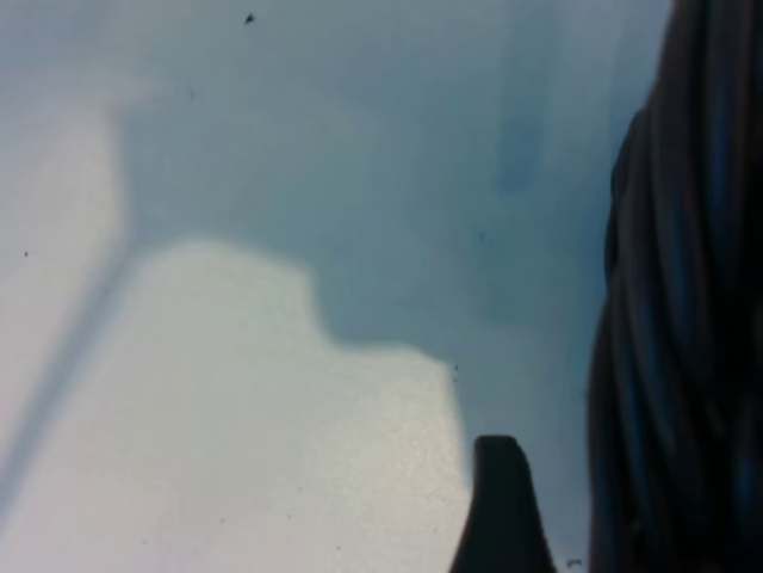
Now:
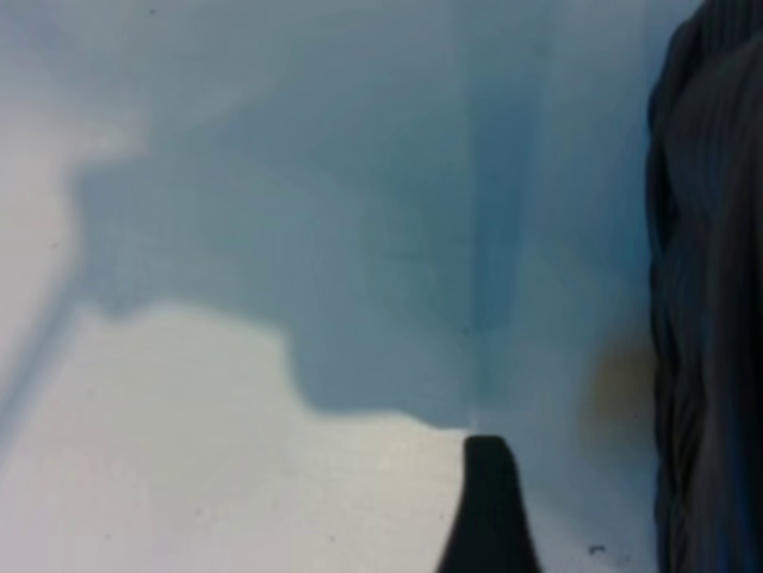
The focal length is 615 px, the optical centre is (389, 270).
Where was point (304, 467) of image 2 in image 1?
[311, 484]
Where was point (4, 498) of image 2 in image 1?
[49, 506]
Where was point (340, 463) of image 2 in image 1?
[342, 481]
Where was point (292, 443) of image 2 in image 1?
[301, 462]
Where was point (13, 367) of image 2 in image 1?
[62, 391]
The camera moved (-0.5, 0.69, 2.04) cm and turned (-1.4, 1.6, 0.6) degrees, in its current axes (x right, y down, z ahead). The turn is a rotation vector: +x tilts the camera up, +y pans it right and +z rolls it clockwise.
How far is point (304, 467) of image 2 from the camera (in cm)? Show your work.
Same point in image 1: (311, 484)
Lens distortion: small
With the camera's turn undone = (311, 484) rotated by (1.4, -1.6, -0.6) degrees = (296, 469)
Disparity in x = 296 - 304 = -8 px, too small to triangulate
Depth ≈ 14.7 cm
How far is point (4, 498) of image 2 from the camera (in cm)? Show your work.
Same point in image 1: (49, 506)
Lens distortion: small
With the camera's turn undone = (49, 506) rotated by (1.4, -1.6, -0.6) degrees = (32, 496)
Disparity in x = 32 - 4 = 28 px
Pixels from centre = 32 - 389 = -357 px
Depth = (focal length * move right - pixels from centre * move ahead) / disparity = (615 * (-0.5) - (-357) * 2.04) / 28 = (-307.5 - (-728.28)) / 28 = 420.78 / 28 = 15.0 cm
